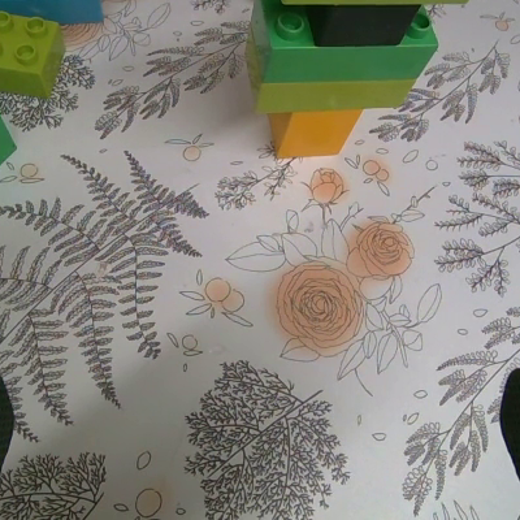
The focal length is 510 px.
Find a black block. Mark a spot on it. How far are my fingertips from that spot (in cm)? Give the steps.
Where the fingertips would meet: at (254, 394), depth ≈ 9.4 cm
Black block: at (350, 20), depth ≈ 16.5 cm
Ahead = object depth - fingertip depth = 16.5 - 9.4 = 7.1 cm
Right of the fingertips ≈ 3.3 cm
Down from the fingertips ≈ -9.6 cm
Distance = √(ahead² + right² + down²) = √(7.1² + 3.3² + (-9.6)²) = 12.4 cm
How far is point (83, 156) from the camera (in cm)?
23.2
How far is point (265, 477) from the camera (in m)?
0.19
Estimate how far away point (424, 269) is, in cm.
22.9
